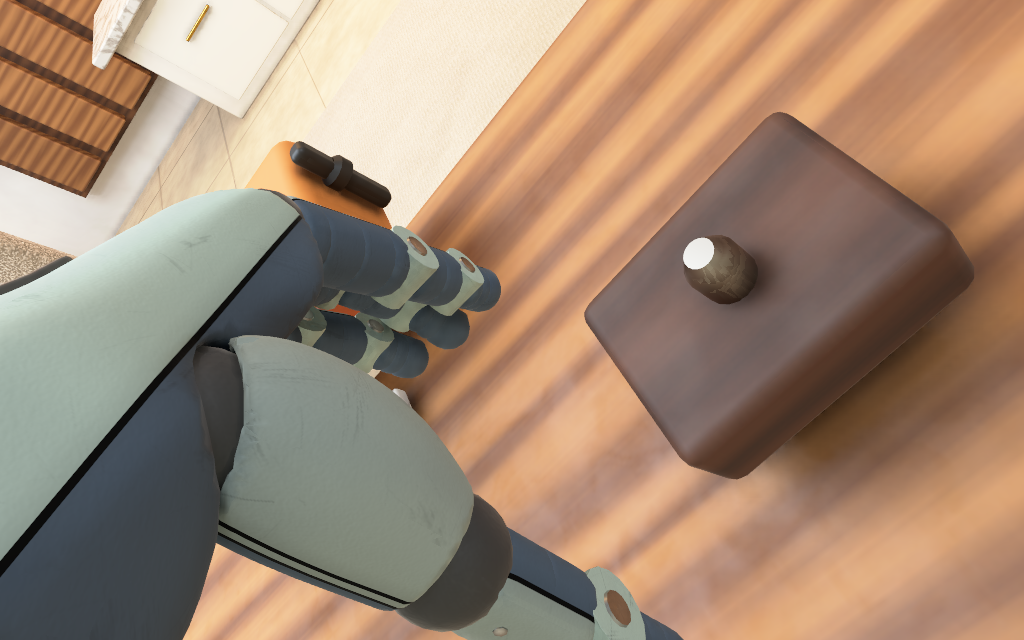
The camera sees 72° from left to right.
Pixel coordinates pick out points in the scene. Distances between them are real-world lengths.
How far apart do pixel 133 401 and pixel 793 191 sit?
0.886 ft

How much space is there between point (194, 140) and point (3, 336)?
4.101 m

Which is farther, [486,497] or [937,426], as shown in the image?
[486,497]

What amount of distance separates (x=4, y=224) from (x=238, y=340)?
475.7 cm

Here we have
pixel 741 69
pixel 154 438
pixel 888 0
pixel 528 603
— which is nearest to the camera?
pixel 154 438

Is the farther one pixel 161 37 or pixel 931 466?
pixel 161 37

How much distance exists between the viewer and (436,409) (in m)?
0.508

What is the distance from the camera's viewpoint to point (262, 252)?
98mm

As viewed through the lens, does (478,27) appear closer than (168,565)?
No

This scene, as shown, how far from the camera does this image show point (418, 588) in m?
0.087

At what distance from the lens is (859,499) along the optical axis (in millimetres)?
302

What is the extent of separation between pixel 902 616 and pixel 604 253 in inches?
9.83

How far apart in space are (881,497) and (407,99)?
7.082 feet

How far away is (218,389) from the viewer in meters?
0.076

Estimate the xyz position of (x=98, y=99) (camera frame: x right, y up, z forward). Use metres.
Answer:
(-2.111, 1.126, 3.591)

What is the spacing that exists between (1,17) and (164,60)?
0.878m

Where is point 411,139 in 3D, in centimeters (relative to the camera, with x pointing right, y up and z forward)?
(-30.8, 55.3, 215.5)

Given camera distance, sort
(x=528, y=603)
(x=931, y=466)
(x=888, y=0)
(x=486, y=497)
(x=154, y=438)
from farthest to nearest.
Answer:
(x=486, y=497) > (x=888, y=0) > (x=931, y=466) > (x=528, y=603) > (x=154, y=438)

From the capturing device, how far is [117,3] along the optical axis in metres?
2.869

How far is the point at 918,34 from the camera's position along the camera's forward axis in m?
0.348

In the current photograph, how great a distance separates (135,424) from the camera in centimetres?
6.4

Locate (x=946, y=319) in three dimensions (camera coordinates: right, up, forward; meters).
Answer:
(0.186, 0.000, 0.301)

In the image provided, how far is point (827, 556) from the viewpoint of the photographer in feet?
0.996
